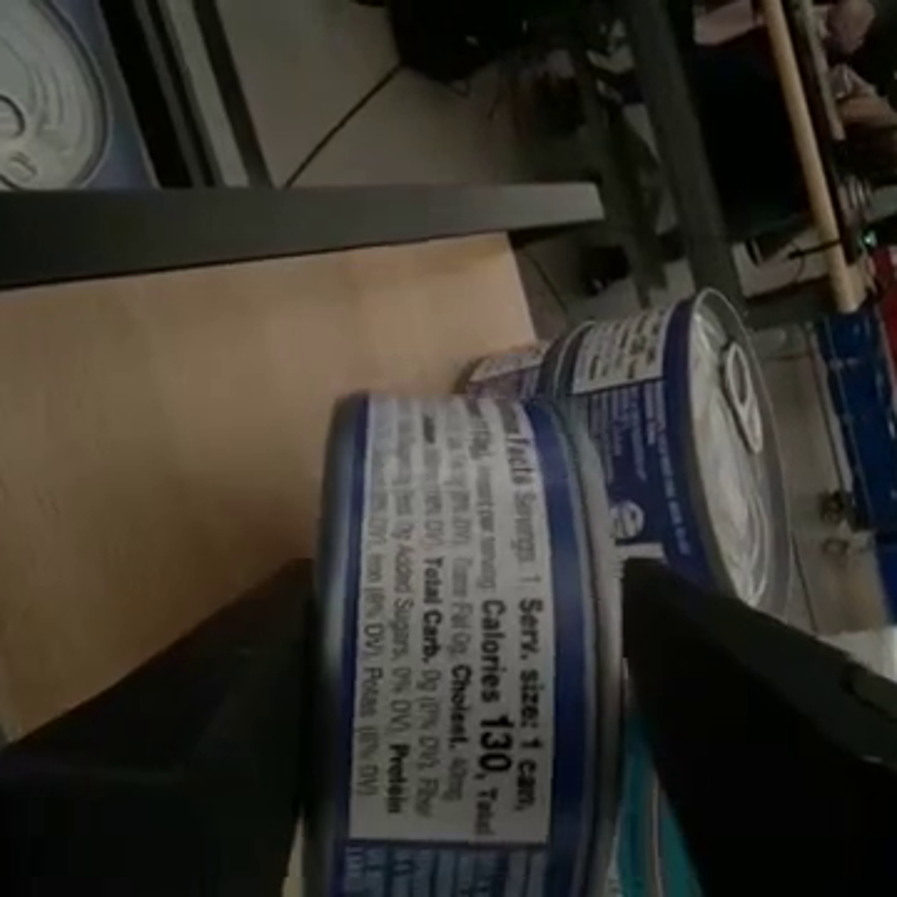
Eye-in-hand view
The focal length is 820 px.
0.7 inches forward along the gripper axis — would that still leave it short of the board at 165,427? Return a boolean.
True
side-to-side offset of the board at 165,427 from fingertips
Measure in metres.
Close to 0.051 metres to the left.
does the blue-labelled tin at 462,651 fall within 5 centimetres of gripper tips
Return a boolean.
True
